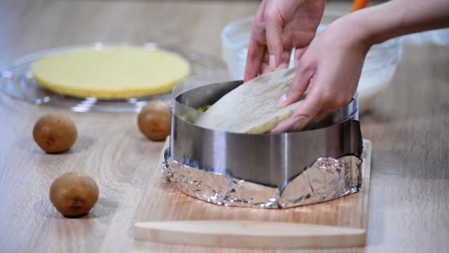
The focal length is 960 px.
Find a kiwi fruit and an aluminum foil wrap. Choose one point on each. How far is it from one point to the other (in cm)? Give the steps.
Kiwi fruit: pixel (74, 194), depth ≈ 99.0 cm
Aluminum foil wrap: pixel (264, 196), depth ≈ 98.5 cm
Difference in the image plane ≈ 19.5 cm
Depth difference = 99.0 - 98.5 = 0.5 cm
Total distance = √(difference in the image plane² + depth difference²) = √(19.5² + 0.5²) = 19.5 cm
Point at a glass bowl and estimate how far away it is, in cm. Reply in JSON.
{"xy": [371, 69], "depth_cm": 125.2}
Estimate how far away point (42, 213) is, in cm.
102.2
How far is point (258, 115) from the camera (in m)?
1.013
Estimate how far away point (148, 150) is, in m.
1.212
